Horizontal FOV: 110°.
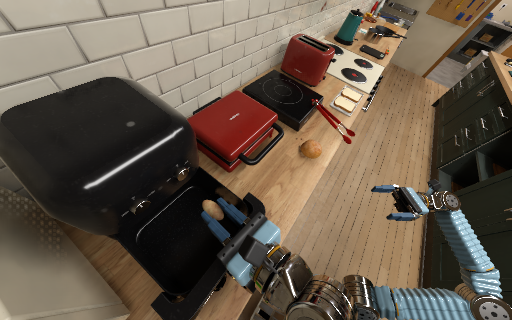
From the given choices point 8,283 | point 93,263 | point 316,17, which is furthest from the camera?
point 316,17

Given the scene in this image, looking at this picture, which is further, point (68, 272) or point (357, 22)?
point (357, 22)

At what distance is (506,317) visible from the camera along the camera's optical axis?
50.9 centimetres

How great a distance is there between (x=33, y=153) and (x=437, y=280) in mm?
2081

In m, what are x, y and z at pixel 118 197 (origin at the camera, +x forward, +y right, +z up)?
(0.283, -0.216, -0.059)

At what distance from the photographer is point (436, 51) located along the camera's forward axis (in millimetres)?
3567

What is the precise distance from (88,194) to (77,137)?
0.346 feet

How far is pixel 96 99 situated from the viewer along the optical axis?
1.123 feet

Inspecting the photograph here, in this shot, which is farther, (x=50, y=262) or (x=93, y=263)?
(x=93, y=263)

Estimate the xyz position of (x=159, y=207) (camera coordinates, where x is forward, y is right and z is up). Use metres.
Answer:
(0.497, -0.267, -0.131)

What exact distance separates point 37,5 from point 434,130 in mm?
3908

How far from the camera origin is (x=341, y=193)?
1.791m

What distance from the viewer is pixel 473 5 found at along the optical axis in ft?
9.858

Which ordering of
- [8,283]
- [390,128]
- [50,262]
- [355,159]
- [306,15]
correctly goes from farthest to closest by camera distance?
[390,128] > [355,159] > [306,15] > [50,262] > [8,283]

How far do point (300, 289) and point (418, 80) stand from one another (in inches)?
204.95

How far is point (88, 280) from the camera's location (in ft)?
1.183

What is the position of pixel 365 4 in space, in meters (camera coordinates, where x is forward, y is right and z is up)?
(2.275, 1.388, 1.971)

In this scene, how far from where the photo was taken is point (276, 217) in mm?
592

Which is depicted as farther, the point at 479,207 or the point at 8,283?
the point at 479,207

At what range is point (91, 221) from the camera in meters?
0.278

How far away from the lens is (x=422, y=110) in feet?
10.020

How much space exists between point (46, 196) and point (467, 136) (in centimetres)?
294.8

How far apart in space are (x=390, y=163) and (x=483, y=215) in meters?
0.957
